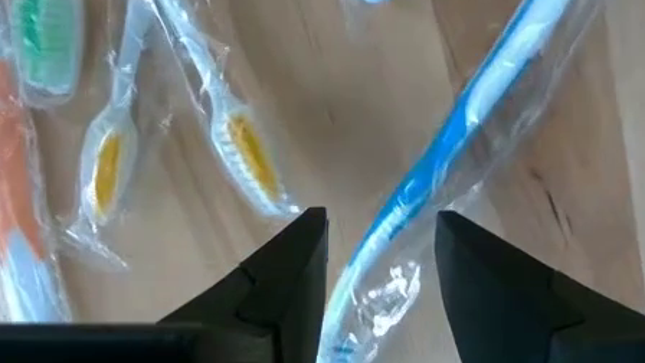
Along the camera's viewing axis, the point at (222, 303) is 2.6 inches out.
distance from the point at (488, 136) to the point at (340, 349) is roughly 3.3 inches
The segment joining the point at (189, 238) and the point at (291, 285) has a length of 3.4 inches.
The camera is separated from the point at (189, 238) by 5.8 inches.
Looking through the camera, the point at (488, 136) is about 5.2 inches away.
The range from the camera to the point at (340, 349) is 6.1 inches.
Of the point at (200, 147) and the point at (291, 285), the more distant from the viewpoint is the point at (200, 147).
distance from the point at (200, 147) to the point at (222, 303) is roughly 3.2 inches
